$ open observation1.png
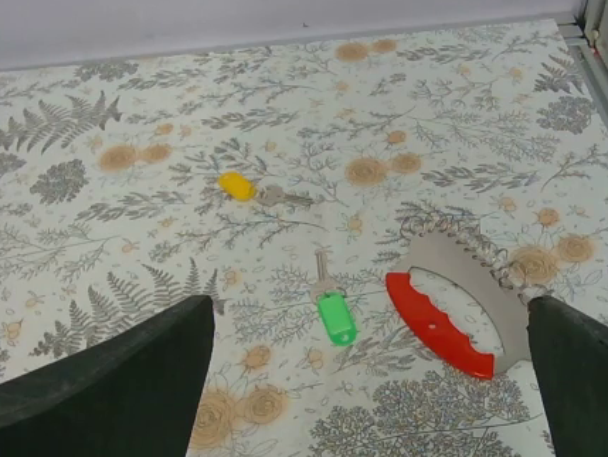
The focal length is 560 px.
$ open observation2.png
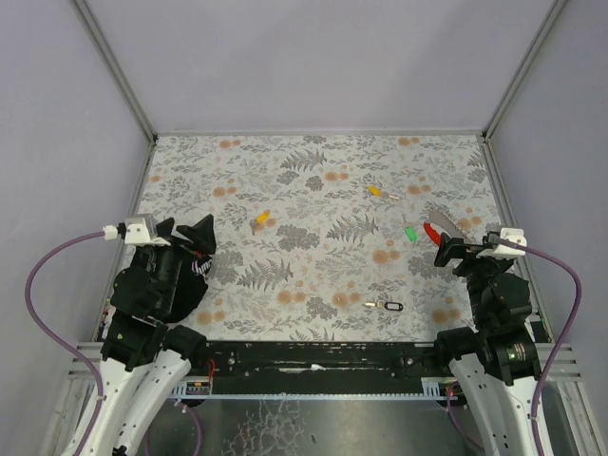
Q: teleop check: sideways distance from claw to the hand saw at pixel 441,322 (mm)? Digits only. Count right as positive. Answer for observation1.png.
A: 53
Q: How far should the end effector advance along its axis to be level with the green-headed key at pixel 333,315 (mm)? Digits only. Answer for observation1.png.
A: 153
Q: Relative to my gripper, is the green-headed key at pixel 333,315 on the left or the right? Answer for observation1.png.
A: left
